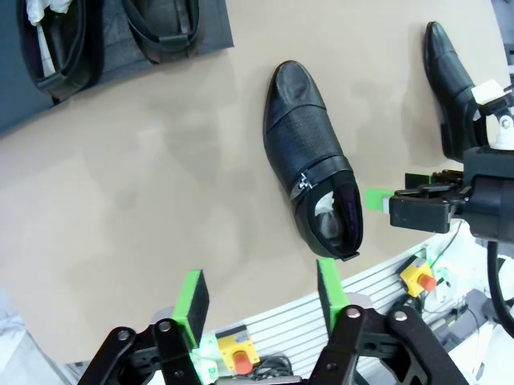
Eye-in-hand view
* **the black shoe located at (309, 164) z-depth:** 35.1 centimeters
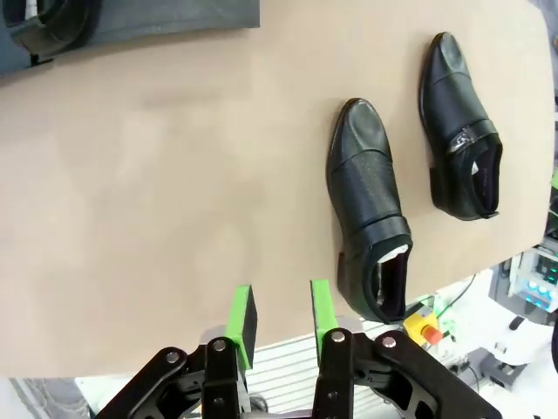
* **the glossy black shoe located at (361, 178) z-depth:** 34.2 centimeters
